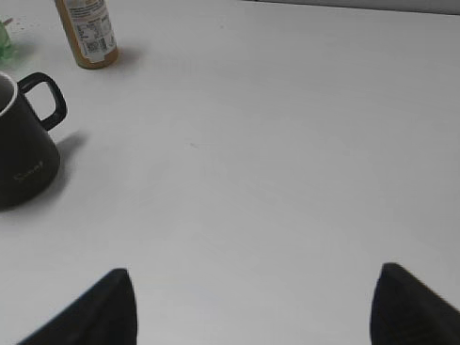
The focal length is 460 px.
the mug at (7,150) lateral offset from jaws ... left 19.3 cm
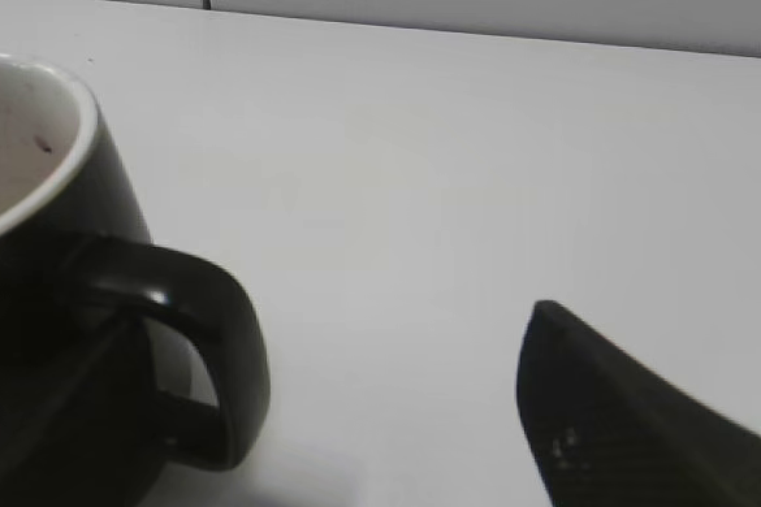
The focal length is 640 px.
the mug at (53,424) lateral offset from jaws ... left 3.8 cm
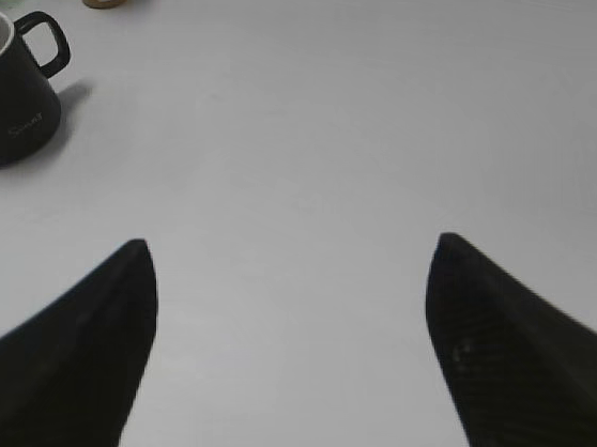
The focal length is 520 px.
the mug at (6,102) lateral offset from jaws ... left 19.7 cm
